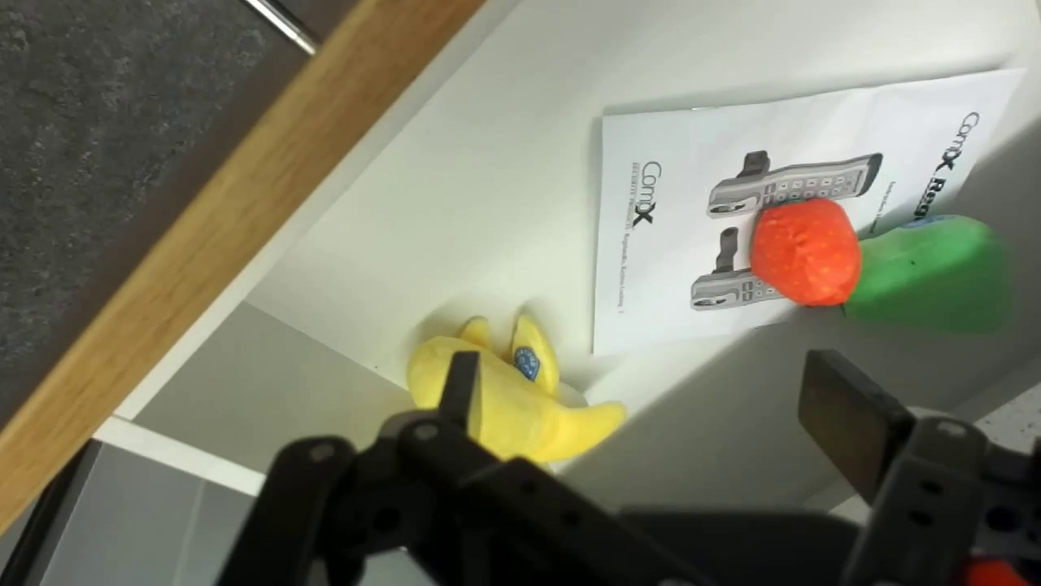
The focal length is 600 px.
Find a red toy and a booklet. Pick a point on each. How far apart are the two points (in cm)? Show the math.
Red toy: at (805, 252), depth ≈ 29.4 cm
Booklet: at (675, 237), depth ≈ 30.3 cm
Gap across the image ≈ 6.2 cm
Depth gap = 30.3 - 29.4 = 0.9 cm
Straight-line distance = sqrt(gap across the image^2 + depth gap^2) = sqrt(6.2^2 + 0.9^2) = 6.3 cm
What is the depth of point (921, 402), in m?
0.27
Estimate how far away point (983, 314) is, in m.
0.27
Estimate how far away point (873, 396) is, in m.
0.13
